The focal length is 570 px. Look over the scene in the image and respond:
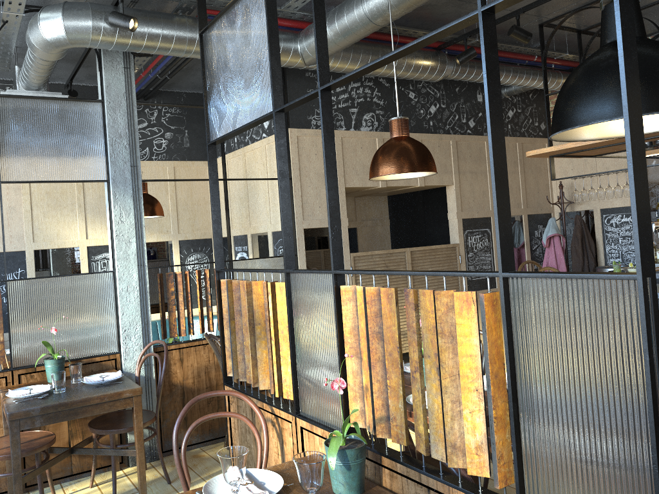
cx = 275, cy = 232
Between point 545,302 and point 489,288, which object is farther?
point 489,288

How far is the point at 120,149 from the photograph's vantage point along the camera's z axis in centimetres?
417

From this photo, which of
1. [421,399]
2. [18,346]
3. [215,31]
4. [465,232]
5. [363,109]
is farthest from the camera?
[465,232]

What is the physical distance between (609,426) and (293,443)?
140 centimetres

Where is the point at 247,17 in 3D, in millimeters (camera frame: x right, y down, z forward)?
(-129, -965, 2547)

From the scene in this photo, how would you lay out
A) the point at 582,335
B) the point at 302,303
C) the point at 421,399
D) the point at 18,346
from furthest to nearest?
the point at 18,346, the point at 302,303, the point at 421,399, the point at 582,335

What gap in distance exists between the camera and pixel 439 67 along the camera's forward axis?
16.4ft

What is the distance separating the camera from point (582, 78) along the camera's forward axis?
1.97 metres

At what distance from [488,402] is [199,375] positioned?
3.25m

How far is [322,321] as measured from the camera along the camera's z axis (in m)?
2.15

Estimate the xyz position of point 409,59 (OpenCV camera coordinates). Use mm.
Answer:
(1133, -1467, 4811)

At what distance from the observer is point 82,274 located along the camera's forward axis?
13.2 feet

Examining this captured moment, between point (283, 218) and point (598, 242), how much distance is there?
5203 mm

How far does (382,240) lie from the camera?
6713 mm

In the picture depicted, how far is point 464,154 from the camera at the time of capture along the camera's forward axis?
5.97 m

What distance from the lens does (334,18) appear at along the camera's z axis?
386cm

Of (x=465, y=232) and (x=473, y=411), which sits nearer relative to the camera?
(x=473, y=411)

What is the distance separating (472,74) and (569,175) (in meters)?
2.09

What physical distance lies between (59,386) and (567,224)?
5.67 meters

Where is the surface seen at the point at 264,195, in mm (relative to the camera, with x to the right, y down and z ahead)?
(-110, -348, 5398)

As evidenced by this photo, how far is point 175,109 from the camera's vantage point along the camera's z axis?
632cm

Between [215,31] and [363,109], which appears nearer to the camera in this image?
[215,31]

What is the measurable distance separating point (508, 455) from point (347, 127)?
13.4ft
